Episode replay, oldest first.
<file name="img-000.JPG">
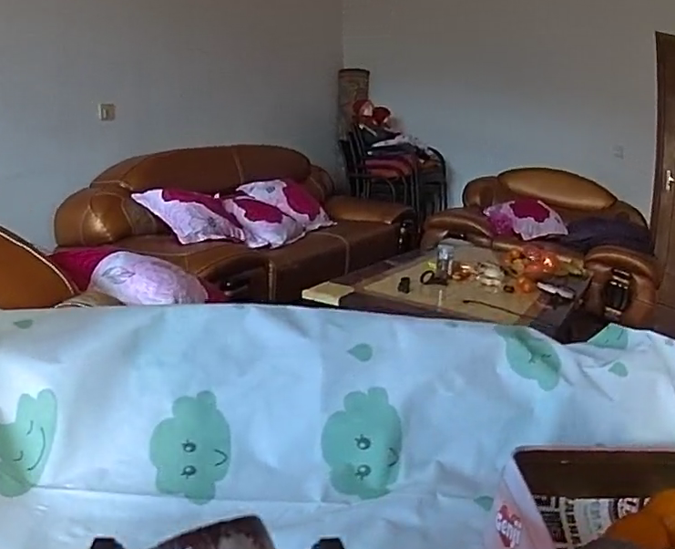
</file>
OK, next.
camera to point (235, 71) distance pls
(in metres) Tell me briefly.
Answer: About 3.54 m from the camera.
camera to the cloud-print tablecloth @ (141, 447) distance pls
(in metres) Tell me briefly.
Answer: That's 0.27 m.
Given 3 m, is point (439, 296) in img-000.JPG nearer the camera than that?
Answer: Yes
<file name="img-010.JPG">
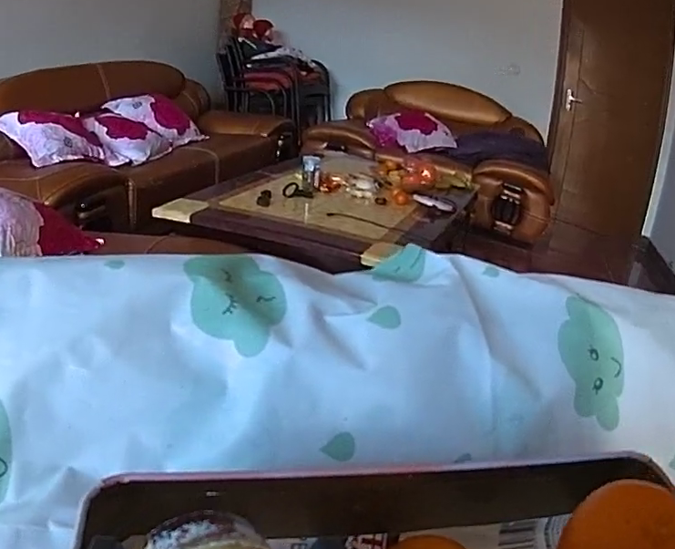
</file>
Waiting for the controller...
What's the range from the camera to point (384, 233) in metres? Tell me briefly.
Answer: 1.60 m.
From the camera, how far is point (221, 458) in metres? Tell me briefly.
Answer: The camera is 0.20 m from point (221, 458).
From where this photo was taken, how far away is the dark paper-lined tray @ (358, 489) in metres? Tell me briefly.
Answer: Looks like 0.16 m.
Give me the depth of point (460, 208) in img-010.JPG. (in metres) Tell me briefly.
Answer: The depth is 2.03 m.
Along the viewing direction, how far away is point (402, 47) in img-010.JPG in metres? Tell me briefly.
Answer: 4.08 m or so.
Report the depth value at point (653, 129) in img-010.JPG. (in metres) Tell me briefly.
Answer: It's roughly 3.77 m from the lens.
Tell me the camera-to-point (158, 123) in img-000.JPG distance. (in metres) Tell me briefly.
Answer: Roughly 3.01 m from the viewpoint.
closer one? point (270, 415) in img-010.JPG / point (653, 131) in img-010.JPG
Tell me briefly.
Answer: Point (270, 415) in img-010.JPG.
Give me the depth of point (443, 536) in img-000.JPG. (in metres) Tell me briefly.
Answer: That's 0.24 m.
